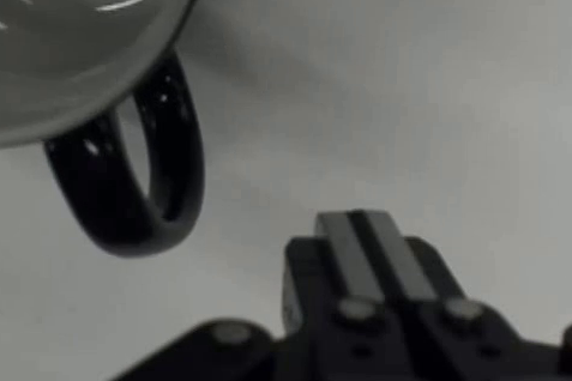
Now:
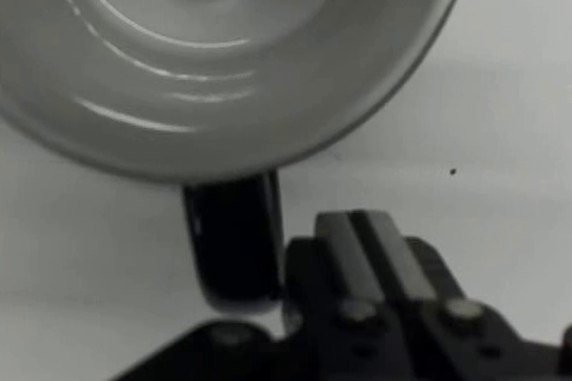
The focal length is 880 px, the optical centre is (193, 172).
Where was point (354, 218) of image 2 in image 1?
on the gripper
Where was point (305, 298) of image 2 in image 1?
on the gripper
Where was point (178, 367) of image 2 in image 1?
on the gripper
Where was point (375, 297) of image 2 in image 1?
on the gripper
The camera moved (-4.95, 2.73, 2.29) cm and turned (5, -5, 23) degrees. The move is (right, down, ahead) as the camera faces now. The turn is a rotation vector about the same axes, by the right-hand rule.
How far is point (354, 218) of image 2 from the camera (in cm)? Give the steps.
Same point in image 1: it moves with the camera, so can't triangulate
Estimated depth ≈ 16.9 cm
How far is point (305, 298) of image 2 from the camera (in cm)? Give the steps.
Same point in image 1: it moves with the camera, so can't triangulate
Estimated depth ≈ 14.6 cm
